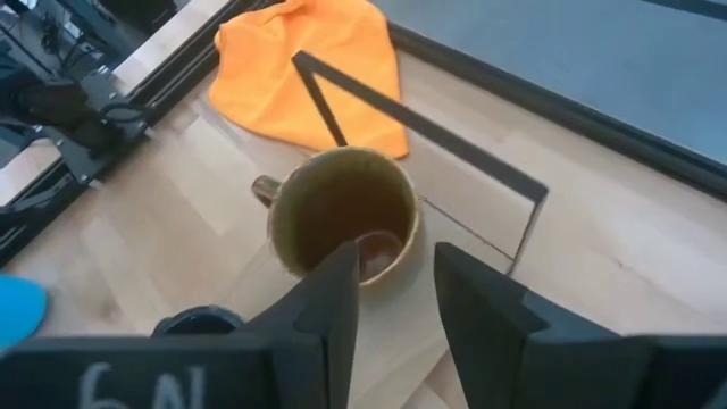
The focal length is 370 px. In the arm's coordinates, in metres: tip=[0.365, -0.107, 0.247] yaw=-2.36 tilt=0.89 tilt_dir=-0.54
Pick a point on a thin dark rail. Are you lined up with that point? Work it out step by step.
Thin dark rail: pixel (420, 125)
Going straight down, the gripper lands at: (459, 358)
Error right in the image ≈ 0.004 m
Error up in the image ≈ 0.110 m
Image right, in the arm's axes = (cos(yaw), sin(yaw)) = (cos(-2.36), sin(-2.36)) = (-0.710, -0.704)
Image up, in the arm's axes = (-sin(yaw), cos(yaw)) = (0.704, -0.710)
Move = error right · image right + error up · image up = 0.004 · (-0.710, -0.704) + 0.110 · (0.704, -0.710) = (0.075, -0.081) m
Target = tip + move = (0.365, -0.107) + (0.075, -0.081) = (0.440, -0.188) m
Distance to move = √(0.075² + (-0.081)²) = 0.110 m
Lined up (within 0.02 m)? 0.110 ≥ 0.02, so no
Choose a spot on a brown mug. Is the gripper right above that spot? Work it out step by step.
Brown mug: pixel (340, 216)
Going straight down, the gripper lands at: (459, 358)
Error right in the image ≈ -0.077 m
Error up in the image ≈ 0.100 m
Image right, in the arm's axes = (cos(yaw), sin(yaw)) = (cos(-2.36), sin(-2.36)) = (-0.710, -0.704)
Image up, in the arm's axes = (-sin(yaw), cos(yaw)) = (0.704, -0.710)
Move = error right · image right + error up · image up = -0.077 · (-0.710, -0.704) + 0.100 · (0.704, -0.710) = (0.125, -0.017) m
Target = tip + move = (0.365, -0.107) + (0.125, -0.017) = (0.490, -0.124) m
Distance to move = √(0.125² + (-0.017)²) = 0.126 m
Lined up (within 0.02 m)? 0.126 ≥ 0.02, so no
